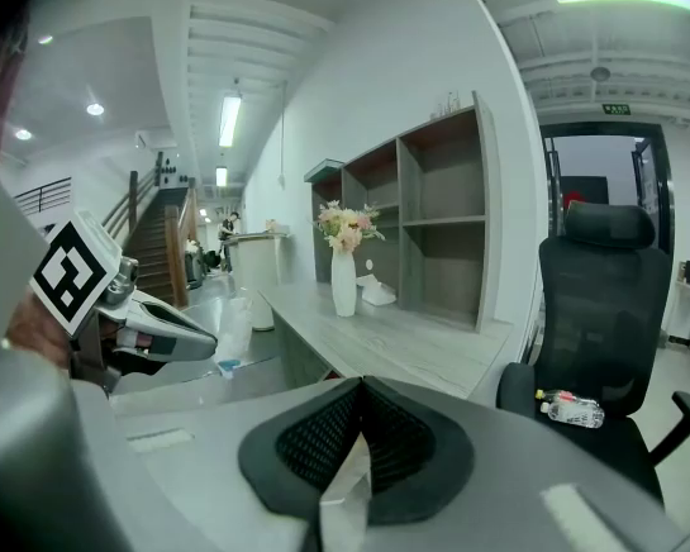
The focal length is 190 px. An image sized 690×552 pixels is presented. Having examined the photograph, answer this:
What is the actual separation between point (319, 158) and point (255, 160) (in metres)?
2.565

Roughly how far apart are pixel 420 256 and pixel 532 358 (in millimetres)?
956

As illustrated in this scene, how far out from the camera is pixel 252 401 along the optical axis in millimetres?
74

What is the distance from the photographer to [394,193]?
27.40 inches

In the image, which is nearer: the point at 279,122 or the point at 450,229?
the point at 450,229

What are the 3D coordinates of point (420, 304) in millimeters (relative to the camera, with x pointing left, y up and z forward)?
(-262, -98, 623)

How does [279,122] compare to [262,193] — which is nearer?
[279,122]

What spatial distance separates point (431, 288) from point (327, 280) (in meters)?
0.638

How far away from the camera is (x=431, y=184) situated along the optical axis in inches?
21.94

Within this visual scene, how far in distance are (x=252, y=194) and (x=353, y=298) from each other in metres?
3.459

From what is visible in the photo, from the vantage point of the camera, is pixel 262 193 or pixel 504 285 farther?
pixel 262 193

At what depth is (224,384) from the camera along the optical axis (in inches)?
34.52

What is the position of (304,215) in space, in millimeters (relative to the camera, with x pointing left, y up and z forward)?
(308, 452, 1409)

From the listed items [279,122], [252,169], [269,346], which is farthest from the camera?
[252,169]

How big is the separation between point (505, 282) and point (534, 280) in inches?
3.13

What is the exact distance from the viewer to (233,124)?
1.985 meters

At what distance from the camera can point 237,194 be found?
412.5 centimetres

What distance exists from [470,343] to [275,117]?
9.447 feet

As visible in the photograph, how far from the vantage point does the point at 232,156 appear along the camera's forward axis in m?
3.118

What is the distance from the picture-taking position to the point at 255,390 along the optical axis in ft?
3.157

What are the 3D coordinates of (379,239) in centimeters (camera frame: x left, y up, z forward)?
(-14.6, 15.7, 81.2)

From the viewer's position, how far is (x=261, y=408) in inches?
2.73

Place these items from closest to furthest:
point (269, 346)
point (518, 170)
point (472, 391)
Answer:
1. point (472, 391)
2. point (518, 170)
3. point (269, 346)
